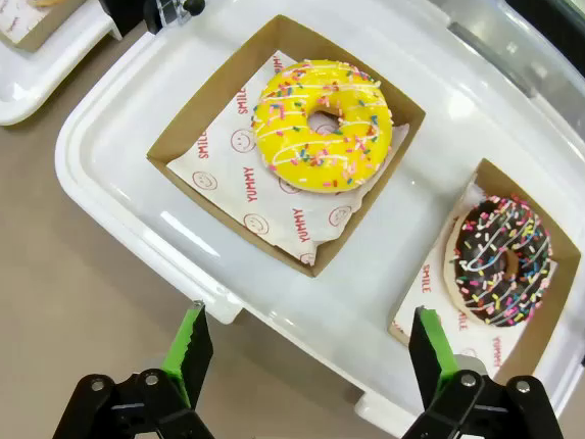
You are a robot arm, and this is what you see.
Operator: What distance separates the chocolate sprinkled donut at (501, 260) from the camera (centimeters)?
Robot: 22.4 cm
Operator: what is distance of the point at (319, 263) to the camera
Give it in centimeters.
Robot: 22.0 cm
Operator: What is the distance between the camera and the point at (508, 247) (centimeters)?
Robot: 23.1 cm
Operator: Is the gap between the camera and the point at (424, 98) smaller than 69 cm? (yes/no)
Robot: yes
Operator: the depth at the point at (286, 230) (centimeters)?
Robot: 25.0 cm
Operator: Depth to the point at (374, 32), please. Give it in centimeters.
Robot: 28.3 cm
